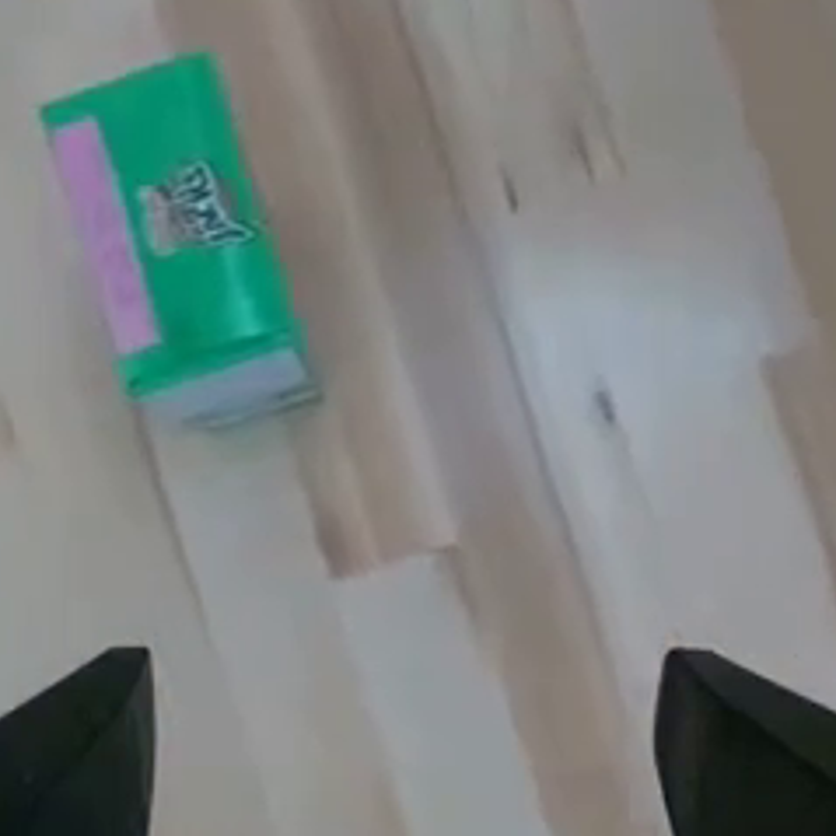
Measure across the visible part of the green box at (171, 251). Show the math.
Physical size ≈ 4.0 cm
Opposite edges: (97, 275), (264, 222)
Apparent size = √((264 - 97)² + (275 - 222)²) = 175 px
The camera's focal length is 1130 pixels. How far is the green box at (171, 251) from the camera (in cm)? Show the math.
Depth = focal length · physical size / apparent size = 1130 · 4.0 / 175 = 25.8 cm
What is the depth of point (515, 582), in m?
0.37
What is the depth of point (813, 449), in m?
0.37
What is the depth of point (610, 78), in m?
0.37
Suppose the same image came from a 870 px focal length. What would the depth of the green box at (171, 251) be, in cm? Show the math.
Depth = focal length · physical size / apparent size = 870 · 4.0 / 175 = 19.9 cm
